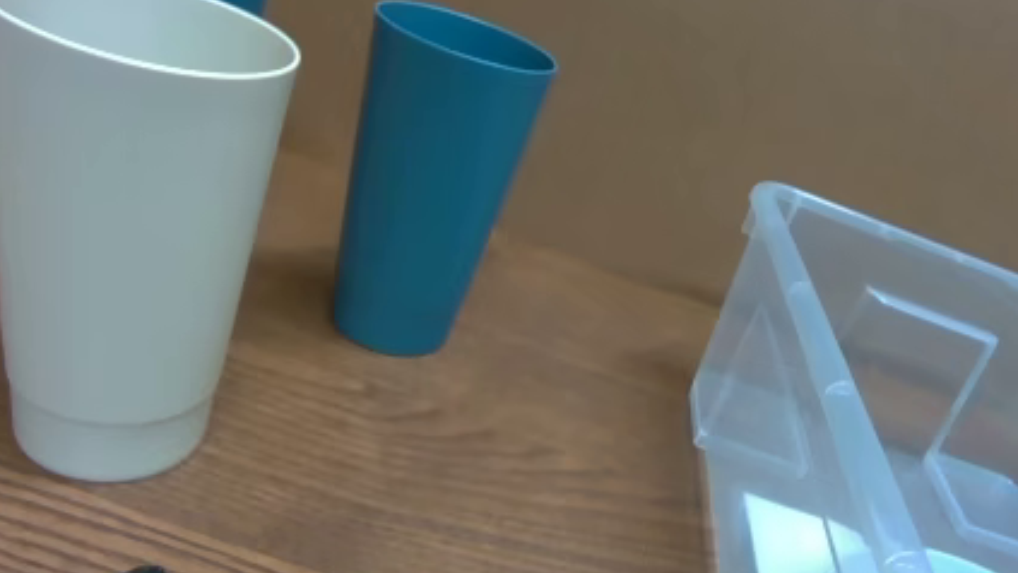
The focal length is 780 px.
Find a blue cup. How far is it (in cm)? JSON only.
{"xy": [460, 78], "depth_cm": 33.7}
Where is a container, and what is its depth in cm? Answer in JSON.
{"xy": [954, 424], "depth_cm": 51.1}
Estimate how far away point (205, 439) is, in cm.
32.5
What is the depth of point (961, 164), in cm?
56.0
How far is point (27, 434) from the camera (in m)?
0.28
